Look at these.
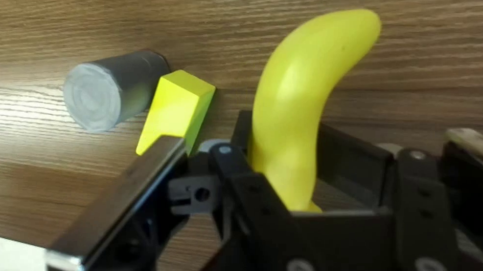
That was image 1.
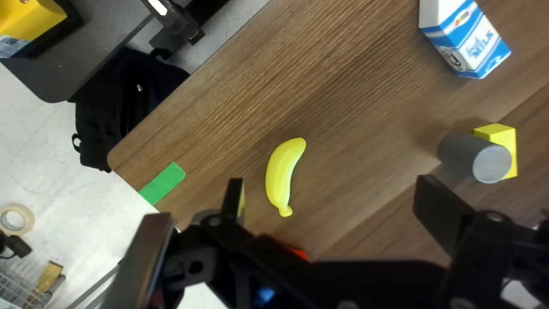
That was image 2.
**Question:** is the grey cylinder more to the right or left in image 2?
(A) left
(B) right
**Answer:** (B) right

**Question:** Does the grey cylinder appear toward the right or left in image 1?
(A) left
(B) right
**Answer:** (A) left

